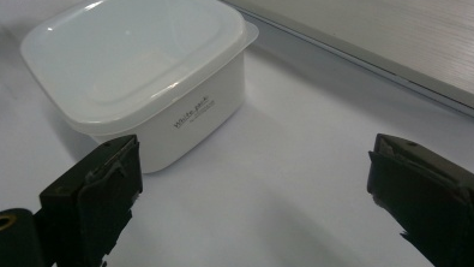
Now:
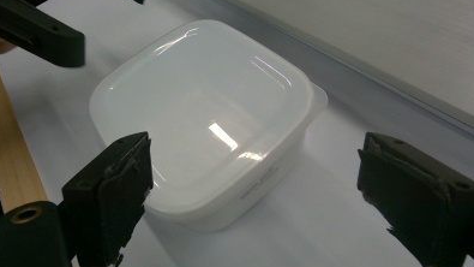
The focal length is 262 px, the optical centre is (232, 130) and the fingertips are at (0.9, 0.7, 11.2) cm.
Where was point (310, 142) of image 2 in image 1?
[251, 91]
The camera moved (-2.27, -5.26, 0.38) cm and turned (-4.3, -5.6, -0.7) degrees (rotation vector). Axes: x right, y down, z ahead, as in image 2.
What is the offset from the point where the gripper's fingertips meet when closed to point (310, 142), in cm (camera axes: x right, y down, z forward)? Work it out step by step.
Same point in image 1: (251, 91)
Lens distortion: small
Corrected for the turn = (251, 91) rotated by (4.3, 5.6, 0.7) degrees = (278, 70)
Shift in y = 70 - 142 = -72 px
Pixels from centre = 70 - 130 = -60 px
Depth = (focal length · move down - pixels from centre · move ahead) / shift = (262 · (-5.26) - (-60) · 0.38) / (-72) = (-1378.12 - (-22.8)) / (-72) = -1355.32 / (-72) = 18.8 cm
Right of the camera = (x - centre x) · depth / focal length = (310 - 232) · 18.8 / 262 = 5.6 cm
Down from the camera = (y - centre y) · depth / focal length = (142 - 130) · 18.8 / 262 = 0.9 cm
From the fingertips = (right, down, depth) - fingertips = (5.6, 0.9, 18.8) - (0.9, 0.7, 11.2) = (4.7, 0.2, 7.6) cm
Is that point where the fingertips would close? no
